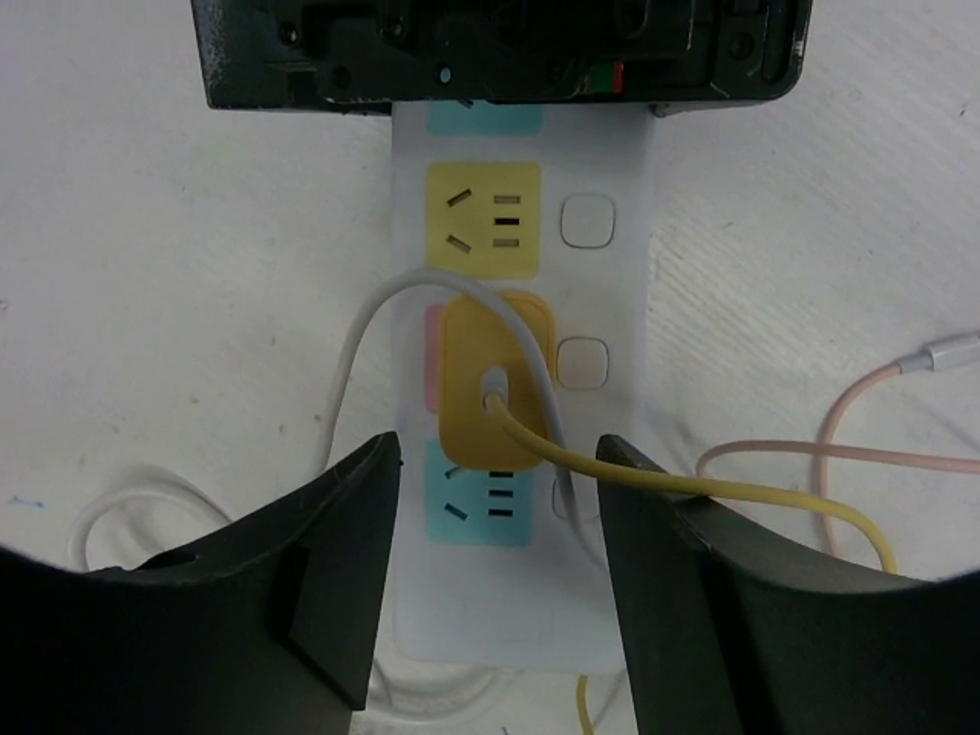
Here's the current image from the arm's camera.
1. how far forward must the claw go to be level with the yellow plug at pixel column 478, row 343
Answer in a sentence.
Moving straight along its axis, the tool tip reaches the level of the yellow plug at pixel column 478, row 343 after 41 millimeters.
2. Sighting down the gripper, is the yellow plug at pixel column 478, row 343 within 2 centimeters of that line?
yes
